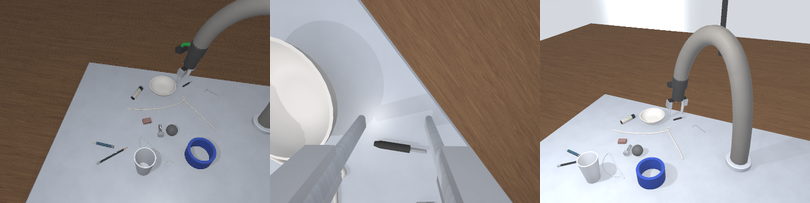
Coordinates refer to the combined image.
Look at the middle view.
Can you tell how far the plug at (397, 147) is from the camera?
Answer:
~13.4 cm
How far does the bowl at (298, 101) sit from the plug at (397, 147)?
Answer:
~12.1 cm
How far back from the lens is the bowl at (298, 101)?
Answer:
~13.7 cm
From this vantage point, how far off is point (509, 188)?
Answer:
~111.4 cm
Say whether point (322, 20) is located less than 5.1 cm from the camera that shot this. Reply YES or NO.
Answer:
NO
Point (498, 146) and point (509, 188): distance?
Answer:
~43.3 cm
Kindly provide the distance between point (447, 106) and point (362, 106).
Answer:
~95.6 cm
